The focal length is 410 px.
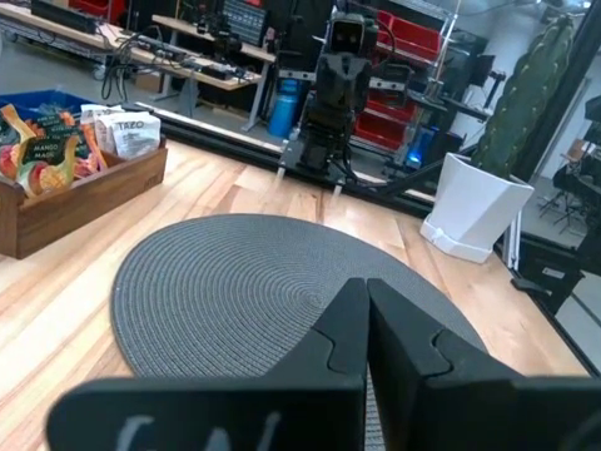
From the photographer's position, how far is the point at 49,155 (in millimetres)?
373

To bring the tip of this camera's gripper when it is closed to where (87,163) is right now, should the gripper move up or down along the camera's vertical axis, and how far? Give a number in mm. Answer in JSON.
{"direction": "up", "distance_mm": 86}

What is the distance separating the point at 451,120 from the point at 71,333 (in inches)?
161.05

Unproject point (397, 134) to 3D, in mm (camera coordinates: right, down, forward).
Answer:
(1044, -973, 4290)

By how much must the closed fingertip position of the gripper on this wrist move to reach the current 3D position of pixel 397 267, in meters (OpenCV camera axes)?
(0.112, 0.036, 0.425)

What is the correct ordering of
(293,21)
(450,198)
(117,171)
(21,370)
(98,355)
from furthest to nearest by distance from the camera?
(293,21), (450,198), (117,171), (98,355), (21,370)

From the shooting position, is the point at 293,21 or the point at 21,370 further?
the point at 293,21

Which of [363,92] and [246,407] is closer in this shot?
[246,407]

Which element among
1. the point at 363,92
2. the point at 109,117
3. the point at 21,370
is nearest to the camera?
the point at 21,370

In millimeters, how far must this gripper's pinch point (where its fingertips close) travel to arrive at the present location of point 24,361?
256

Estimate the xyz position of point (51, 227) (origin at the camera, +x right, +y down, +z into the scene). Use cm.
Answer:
(-22.2, 0.2, 37.7)

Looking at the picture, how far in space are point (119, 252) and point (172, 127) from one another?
0.413 m

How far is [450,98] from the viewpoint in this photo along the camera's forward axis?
3.900 m

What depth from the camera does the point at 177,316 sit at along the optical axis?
0.336 metres

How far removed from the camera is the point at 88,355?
0.923 feet

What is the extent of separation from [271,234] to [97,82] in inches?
157.68

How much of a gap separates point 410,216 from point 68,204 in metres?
0.559

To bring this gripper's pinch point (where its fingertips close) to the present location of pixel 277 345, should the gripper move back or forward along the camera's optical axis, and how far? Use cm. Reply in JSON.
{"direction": "forward", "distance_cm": 22.9}

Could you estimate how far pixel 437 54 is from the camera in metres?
4.038

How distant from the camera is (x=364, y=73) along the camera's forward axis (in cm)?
53.1

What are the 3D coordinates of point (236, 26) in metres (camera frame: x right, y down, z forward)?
(-0.687, -2.135, 4.422)

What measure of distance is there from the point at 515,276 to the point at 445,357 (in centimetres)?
66.3

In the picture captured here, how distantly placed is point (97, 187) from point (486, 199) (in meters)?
0.510

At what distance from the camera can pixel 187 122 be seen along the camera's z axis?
2.618ft

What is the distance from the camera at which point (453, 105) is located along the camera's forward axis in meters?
3.806

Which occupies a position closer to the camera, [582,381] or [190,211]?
[582,381]

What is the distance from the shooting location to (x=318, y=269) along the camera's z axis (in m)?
0.471
